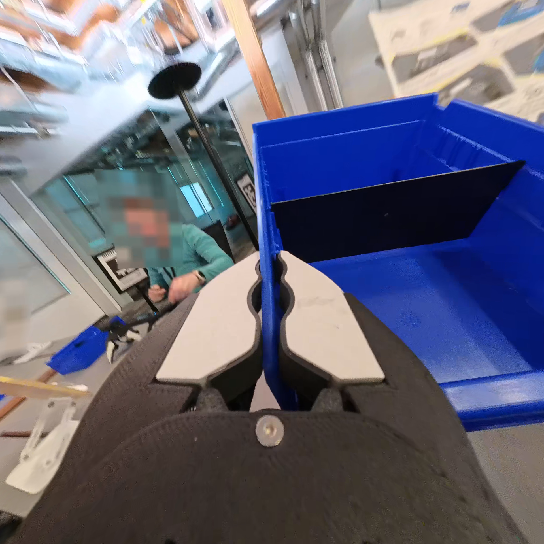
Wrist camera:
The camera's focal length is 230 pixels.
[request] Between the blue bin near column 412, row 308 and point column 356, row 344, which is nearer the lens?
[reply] point column 356, row 344
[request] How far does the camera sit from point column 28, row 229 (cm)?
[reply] 394.0 cm
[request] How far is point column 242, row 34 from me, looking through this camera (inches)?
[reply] 88.2 in
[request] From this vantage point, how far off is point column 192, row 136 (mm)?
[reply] 4471 mm
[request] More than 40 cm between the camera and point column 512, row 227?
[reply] no
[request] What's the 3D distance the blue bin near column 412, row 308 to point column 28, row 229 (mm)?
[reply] 5769 mm
